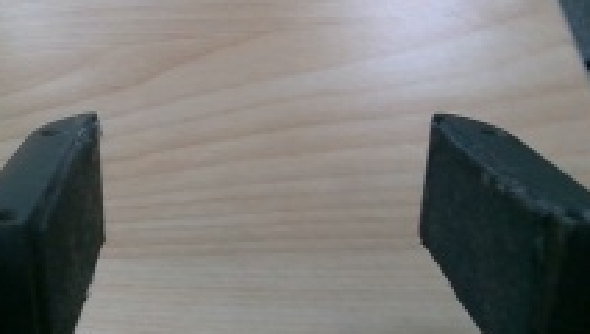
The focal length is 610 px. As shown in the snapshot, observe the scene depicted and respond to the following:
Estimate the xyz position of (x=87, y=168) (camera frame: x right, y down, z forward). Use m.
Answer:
(-0.032, 0.000, 0.092)

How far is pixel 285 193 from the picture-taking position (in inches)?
6.30

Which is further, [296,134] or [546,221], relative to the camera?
[296,134]

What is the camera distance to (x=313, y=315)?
13.8cm

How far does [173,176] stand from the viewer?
0.167 metres

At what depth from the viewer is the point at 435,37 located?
0.191 m

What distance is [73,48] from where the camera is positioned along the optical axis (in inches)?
8.32

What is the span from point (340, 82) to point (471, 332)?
0.081 m

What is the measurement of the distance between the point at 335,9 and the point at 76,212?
0.143 m

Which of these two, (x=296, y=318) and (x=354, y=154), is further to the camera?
(x=354, y=154)

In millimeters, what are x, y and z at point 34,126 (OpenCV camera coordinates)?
(-85, -13, 187)

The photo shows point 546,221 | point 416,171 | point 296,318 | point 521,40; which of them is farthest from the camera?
point 521,40

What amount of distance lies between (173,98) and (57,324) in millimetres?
122

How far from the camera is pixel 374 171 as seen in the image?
0.531 ft

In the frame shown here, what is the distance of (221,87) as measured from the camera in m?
0.188

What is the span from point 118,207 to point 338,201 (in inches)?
2.34

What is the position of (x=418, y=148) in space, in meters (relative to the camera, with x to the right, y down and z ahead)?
(0.032, -0.005, 0.165)

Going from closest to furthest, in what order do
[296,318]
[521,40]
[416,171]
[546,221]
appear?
1. [546,221]
2. [296,318]
3. [416,171]
4. [521,40]

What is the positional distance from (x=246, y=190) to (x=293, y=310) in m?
0.036

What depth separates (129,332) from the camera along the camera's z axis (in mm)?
140

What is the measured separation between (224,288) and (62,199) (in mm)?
73

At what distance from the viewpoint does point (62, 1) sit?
9.16 inches

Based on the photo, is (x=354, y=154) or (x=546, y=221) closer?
(x=546, y=221)
